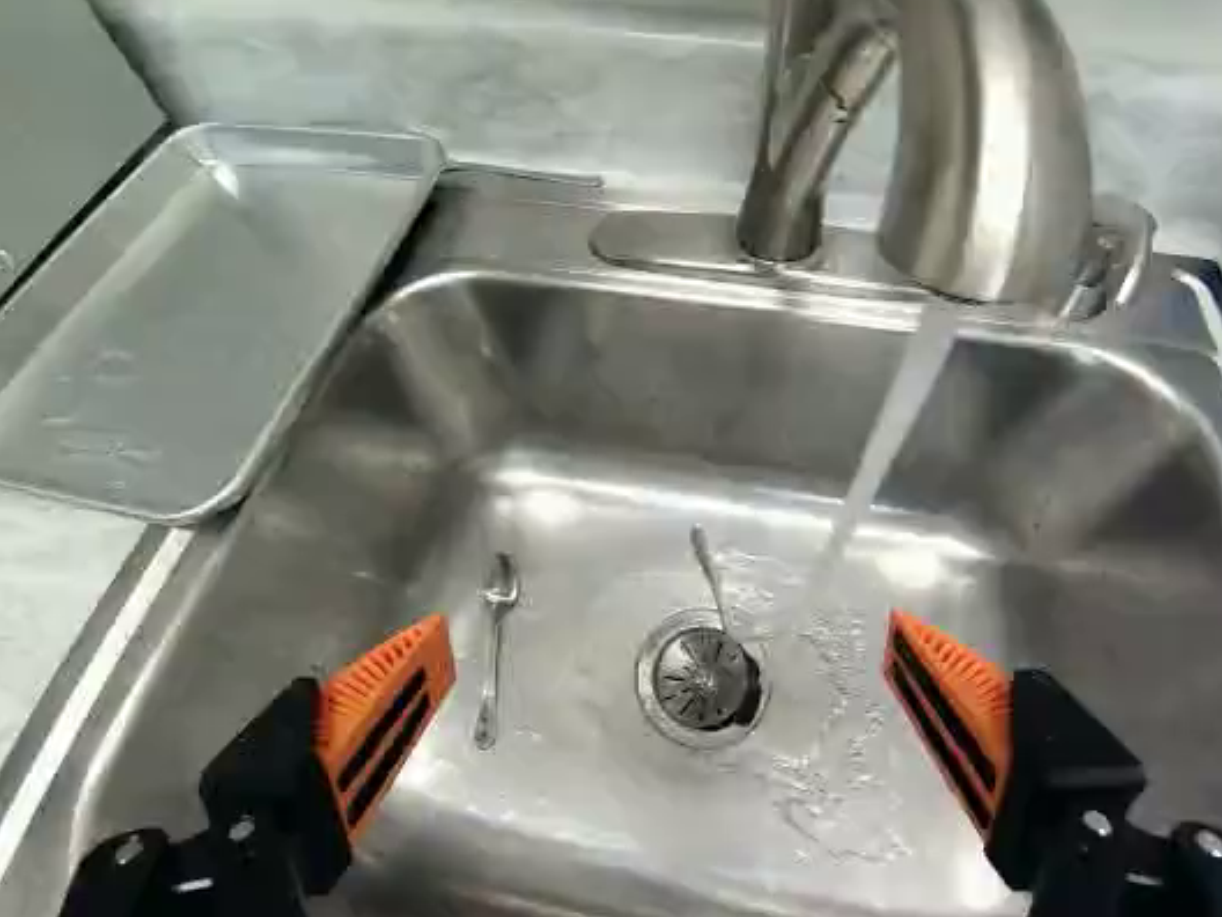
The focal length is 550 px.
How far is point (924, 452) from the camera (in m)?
0.443
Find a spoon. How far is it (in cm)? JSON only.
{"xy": [503, 589], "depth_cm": 49.0}
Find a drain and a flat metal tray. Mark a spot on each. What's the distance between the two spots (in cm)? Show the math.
Drain: at (697, 679), depth ≈ 47.2 cm
Flat metal tray: at (195, 327), depth ≈ 36.5 cm
Offset in the image plane ≈ 43.5 cm
Depth offset = 47.2 - 36.5 = 10.7 cm
Straight-line distance = sqrt(offset in the image plane^2 + depth offset^2) = sqrt(43.5^2 + 10.7^2) = 44.8 cm
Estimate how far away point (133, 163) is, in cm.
40.1
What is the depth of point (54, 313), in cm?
35.8
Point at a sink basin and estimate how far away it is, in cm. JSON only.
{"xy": [565, 811], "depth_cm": 42.8}
